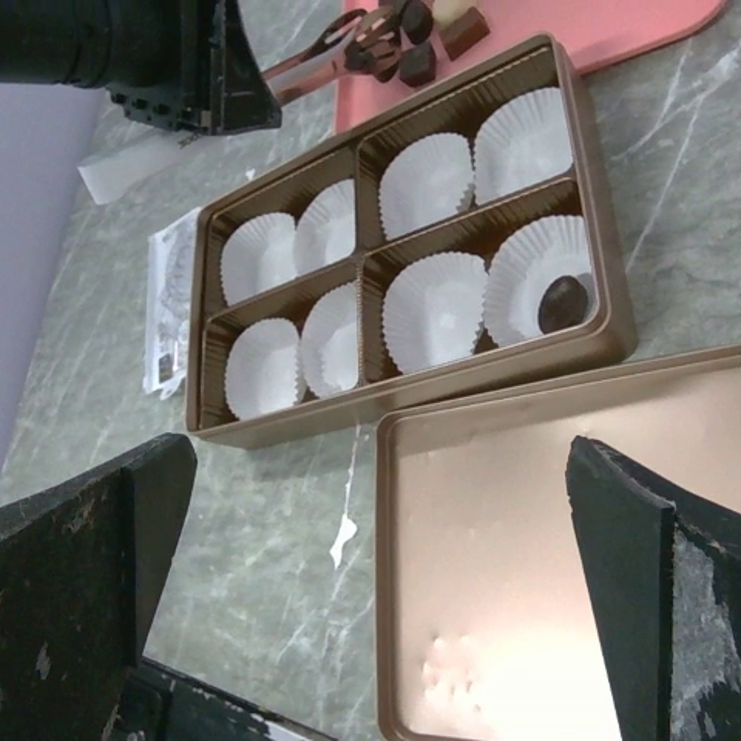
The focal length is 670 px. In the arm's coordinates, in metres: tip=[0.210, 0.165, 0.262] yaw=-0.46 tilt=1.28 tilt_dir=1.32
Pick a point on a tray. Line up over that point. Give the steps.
Tray: pixel (453, 107)
Where the gripper would land: (678, 537)
Offset right in the image ≈ -0.098 m
Offset up in the image ≈ 0.288 m
Image right, in the arm's axes = (cos(yaw), sin(yaw)) = (cos(-0.46), sin(-0.46)) = (0.896, -0.444)
Image up, in the arm's axes = (-sin(yaw), cos(yaw)) = (0.444, 0.896)
Move = offset right × image right + offset up × image up = -0.098 × (0.896, -0.444) + 0.288 × (0.444, 0.896) = (0.040, 0.302) m
Target = tip + move = (0.210, 0.165) + (0.040, 0.302) = (0.250, 0.467) m
Distance to move = √(0.040² + 0.302²) = 0.305 m
Lined up already (within 0.02 m)? 0.305 ≥ 0.02, so no
